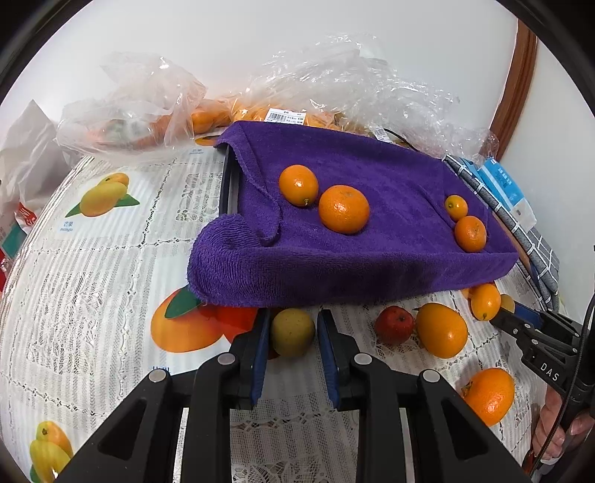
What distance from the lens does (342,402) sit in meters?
0.065

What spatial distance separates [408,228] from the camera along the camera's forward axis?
20.0cm

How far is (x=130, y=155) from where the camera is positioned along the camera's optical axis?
21.2 centimetres

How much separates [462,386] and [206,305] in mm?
184

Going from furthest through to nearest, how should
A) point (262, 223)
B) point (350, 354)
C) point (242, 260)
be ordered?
point (262, 223) → point (242, 260) → point (350, 354)

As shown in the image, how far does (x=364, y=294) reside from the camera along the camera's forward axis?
0.133 m

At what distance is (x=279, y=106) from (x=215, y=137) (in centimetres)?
11.2

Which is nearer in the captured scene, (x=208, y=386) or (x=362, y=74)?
(x=208, y=386)

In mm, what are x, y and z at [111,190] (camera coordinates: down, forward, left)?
(-68, 168, 183)

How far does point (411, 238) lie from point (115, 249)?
0.250 m

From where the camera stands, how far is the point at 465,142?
417 mm

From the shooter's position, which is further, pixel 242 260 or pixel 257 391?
pixel 242 260

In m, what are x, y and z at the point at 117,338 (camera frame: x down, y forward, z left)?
(0.046, 0.097, 0.101)

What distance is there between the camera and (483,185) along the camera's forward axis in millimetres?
248

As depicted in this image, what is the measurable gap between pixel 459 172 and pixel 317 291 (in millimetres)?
337

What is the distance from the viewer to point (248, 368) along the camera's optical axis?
0.073 m

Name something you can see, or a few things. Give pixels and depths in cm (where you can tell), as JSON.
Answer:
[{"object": "mandarin", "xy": [489, 396]}, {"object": "small red apple", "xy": [394, 324], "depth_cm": 11.9}, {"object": "purple towel", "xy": [372, 260], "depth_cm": 12.0}, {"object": "tablecloth", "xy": [93, 297]}, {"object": "yellow-green fruit", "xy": [292, 331], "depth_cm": 10.8}]

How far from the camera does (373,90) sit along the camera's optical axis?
1.044 ft
